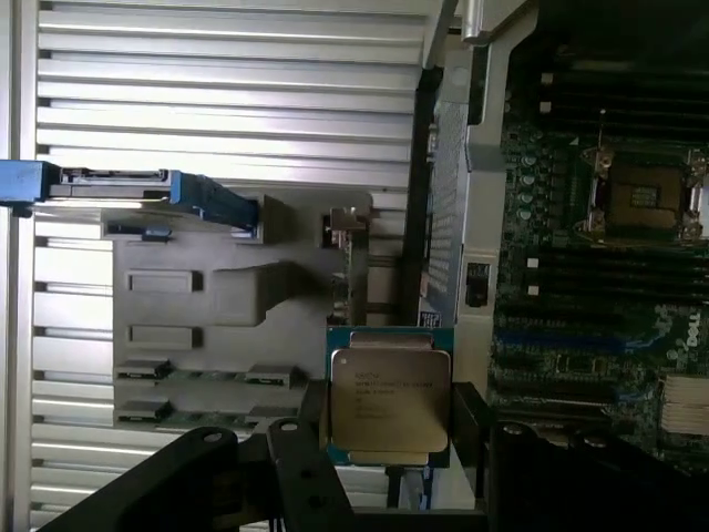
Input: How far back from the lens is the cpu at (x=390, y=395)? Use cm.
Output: about 14.2cm
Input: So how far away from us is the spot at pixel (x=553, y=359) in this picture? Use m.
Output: about 0.345m
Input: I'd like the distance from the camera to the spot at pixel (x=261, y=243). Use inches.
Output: about 12.8in
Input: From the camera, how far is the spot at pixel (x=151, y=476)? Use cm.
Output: about 8.1cm
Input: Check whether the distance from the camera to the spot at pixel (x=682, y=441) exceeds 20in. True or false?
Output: false
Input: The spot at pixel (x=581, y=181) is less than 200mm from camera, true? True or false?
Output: false
